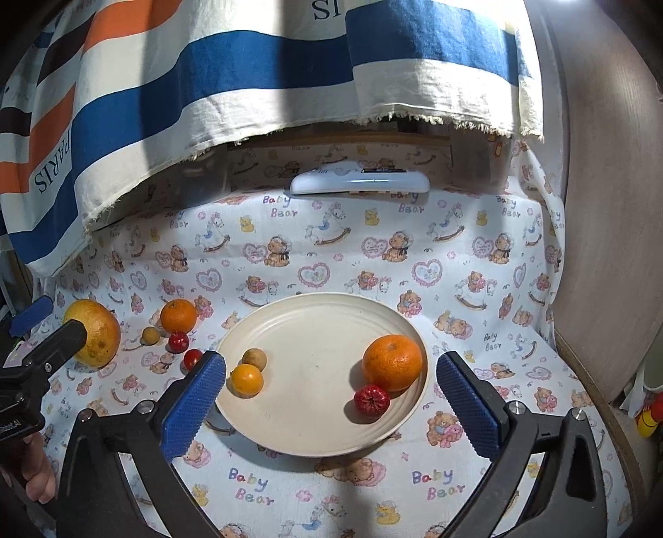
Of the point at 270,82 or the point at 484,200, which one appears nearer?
the point at 270,82

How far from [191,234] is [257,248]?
85 millimetres

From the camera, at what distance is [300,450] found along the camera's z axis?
0.465 feet

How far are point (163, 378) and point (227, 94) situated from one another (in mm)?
285

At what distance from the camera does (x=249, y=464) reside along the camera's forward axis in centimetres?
14.7

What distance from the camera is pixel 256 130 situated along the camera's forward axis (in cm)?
19.4

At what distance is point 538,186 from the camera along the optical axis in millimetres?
233

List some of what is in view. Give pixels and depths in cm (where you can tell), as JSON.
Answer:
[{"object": "brown longan", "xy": [254, 359], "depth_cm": 21.9}, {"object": "cream plate", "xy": [314, 418], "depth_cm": 18.2}, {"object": "white remote", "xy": [358, 182], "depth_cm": 23.3}, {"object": "red fruit", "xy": [371, 398], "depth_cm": 17.5}, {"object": "wooden panel", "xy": [613, 206]}, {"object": "small yellow-orange fruit", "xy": [247, 380], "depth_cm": 19.2}]

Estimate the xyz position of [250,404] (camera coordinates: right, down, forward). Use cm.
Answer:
(-6.9, 10.8, 19.2)

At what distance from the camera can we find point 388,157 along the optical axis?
0.34 m

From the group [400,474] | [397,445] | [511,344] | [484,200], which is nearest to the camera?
[400,474]

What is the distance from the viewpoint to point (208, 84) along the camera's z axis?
14.6 cm

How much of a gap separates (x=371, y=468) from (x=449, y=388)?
0.352 ft

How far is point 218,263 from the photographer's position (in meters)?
0.28

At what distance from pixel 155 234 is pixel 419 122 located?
1.634 ft

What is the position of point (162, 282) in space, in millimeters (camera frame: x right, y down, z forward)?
(-234, 4, 298)

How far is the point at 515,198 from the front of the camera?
0.24 m

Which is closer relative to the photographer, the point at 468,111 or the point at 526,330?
the point at 468,111
